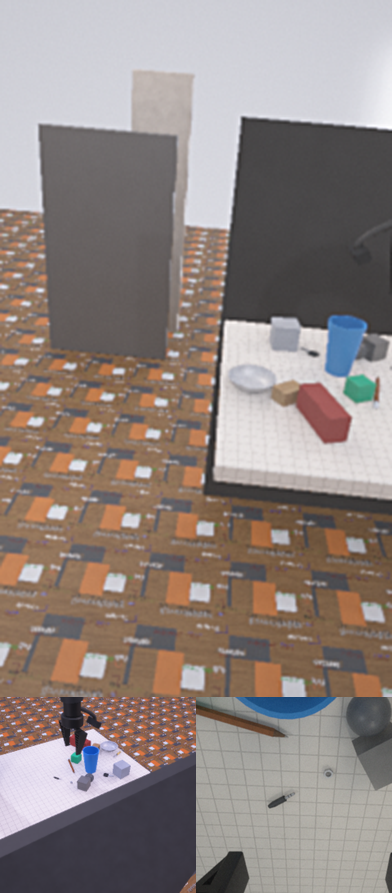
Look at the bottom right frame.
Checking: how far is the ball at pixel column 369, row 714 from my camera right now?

Relative to the camera, the ball at pixel column 369, row 714 sits at a depth of 16.9 centimeters.

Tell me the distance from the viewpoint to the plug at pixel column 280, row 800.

The distance between the camera and the plug at pixel column 280, row 800 comes out to 26.2 centimeters.

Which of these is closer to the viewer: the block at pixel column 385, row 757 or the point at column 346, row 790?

Between the block at pixel column 385, row 757 and the point at column 346, row 790, the one more in the foreground is the block at pixel column 385, row 757.

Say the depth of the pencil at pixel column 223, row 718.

Along the camera's viewing axis, the pencil at pixel column 223, row 718 is 21.6 centimeters out.

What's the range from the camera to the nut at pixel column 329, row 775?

The distance between the lens and the nut at pixel column 329, row 775 is 24.3 centimeters.

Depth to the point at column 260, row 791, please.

The point at column 260, row 791 appears at a camera distance of 26.7 centimeters.

